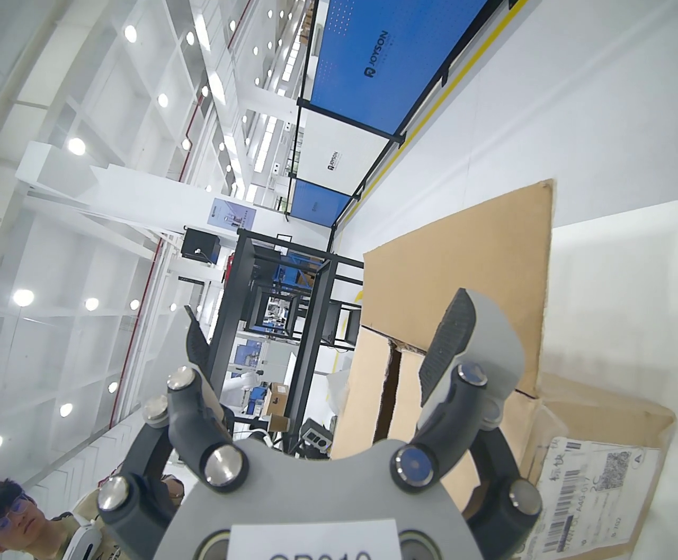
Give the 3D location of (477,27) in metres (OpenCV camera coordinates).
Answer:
(1.055, -1.796, 1.618)

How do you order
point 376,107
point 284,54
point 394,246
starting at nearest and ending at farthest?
point 394,246 → point 376,107 → point 284,54

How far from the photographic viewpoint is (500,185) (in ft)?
3.930

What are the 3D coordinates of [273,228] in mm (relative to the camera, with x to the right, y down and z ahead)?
(-817, -703, 3633)

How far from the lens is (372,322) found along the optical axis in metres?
0.368

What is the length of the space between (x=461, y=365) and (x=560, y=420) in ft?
0.393

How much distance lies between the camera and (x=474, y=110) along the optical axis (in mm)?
1548

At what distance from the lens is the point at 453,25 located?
1.629 meters

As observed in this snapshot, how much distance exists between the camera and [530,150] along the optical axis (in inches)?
41.66

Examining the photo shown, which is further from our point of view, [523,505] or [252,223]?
[252,223]

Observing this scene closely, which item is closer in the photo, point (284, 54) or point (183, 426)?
point (183, 426)

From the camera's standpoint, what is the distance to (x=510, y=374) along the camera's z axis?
0.243ft

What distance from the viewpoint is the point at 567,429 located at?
5.22 inches

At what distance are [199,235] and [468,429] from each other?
3988 mm

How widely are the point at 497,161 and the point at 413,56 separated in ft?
4.550

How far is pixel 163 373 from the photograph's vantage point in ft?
0.285

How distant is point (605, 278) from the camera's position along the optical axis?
0.230 meters

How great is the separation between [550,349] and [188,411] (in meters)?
0.352

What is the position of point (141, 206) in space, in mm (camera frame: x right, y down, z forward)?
(-2553, -988, 3347)

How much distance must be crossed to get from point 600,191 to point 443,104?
1.726 m

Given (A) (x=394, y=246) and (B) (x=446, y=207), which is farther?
(B) (x=446, y=207)

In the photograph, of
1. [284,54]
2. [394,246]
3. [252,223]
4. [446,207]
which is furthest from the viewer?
[284,54]

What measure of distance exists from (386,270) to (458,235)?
142mm
